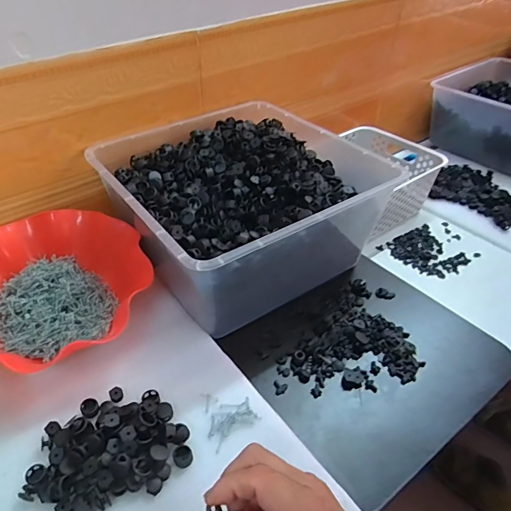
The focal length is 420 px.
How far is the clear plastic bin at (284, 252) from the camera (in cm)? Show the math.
Edges: (174, 296), (406, 170)
Physical span ≈ 35.5 cm
Span in pixels = √((406 − 174)² + (296 − 170)²) = 264 px
Depth = focal length × physical span ÷ span in pixels = 420 × 35.5 ÷ 264 = 56.5 cm
